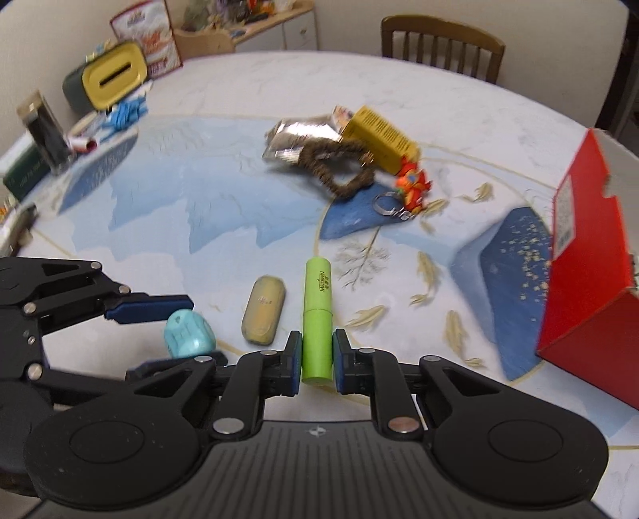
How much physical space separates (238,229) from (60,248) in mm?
268

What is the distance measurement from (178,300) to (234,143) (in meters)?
0.251

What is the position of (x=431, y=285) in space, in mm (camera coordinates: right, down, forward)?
(91, 15, 224)

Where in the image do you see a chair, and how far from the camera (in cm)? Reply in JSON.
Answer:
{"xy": [443, 28], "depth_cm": 72.3}

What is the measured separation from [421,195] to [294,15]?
986 millimetres

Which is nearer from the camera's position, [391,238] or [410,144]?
[391,238]

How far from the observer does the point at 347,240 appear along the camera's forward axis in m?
0.254

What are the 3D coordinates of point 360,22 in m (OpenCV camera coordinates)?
(0.175, -0.979, 0.891)

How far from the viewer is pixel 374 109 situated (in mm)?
374

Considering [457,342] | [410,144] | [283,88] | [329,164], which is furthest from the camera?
[283,88]

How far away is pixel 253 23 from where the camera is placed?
28.51 inches

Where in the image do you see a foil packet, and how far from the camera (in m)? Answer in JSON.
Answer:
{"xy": [300, 138], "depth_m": 0.278}

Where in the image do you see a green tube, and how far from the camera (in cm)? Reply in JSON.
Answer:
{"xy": [318, 315], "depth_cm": 14.6}

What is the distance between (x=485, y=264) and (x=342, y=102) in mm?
308

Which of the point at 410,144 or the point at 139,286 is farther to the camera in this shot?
the point at 410,144

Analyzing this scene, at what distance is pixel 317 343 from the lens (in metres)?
0.134

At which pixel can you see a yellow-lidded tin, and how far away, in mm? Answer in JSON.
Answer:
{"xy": [108, 78], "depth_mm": 455}

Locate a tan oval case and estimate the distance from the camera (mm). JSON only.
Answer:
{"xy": [264, 315], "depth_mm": 205}

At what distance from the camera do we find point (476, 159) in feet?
0.998

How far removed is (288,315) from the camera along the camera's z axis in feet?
0.725

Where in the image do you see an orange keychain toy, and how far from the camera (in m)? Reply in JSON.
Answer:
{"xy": [413, 188], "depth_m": 0.259}

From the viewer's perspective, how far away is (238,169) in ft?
1.049

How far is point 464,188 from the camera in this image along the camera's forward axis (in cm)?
27.9
